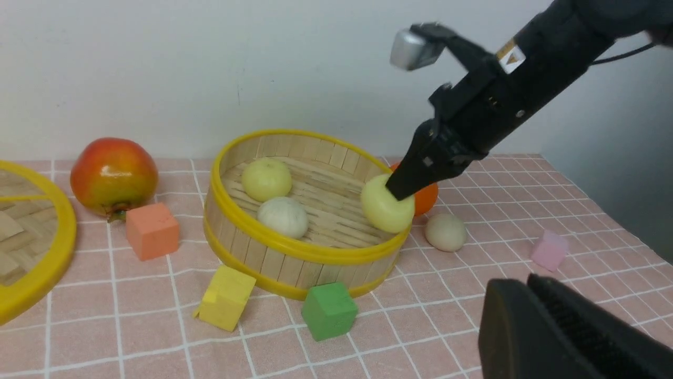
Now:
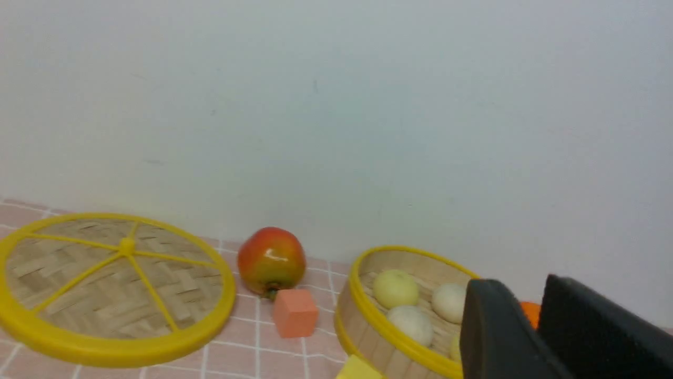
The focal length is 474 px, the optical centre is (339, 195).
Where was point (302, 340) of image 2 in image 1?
[166, 257]
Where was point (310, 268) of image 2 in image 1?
[169, 172]
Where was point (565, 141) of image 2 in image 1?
out of view
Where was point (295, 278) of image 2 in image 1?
[145, 192]
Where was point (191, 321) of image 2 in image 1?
[21, 272]
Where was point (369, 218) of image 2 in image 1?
[228, 104]
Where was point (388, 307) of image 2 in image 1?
[260, 200]
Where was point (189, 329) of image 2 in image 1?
[18, 283]
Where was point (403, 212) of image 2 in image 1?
[264, 91]
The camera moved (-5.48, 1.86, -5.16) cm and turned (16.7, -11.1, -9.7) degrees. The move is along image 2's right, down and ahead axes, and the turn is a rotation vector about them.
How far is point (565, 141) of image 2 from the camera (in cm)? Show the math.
In image 1: out of view, so can't triangulate
Depth ~ 64.0 cm
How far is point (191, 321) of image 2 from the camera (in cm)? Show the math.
In image 1: (21, 272)
Lens distortion: small
Corrected for the turn = (21, 272) rotated by (-16.7, 11.1, 9.7) degrees = (104, 360)
Shift in x = 104 - 191 = -87 px
Pixels from centre = 104 - 339 = -235 px
Depth = (focal length * move right - pixels from centre * move ahead) / shift = (474 * (-5.48) - (-235) * (-5.16)) / (-87) = (-2597.52 - 1212.6) / (-87) = -3810.12 / (-87) = 43.8 cm
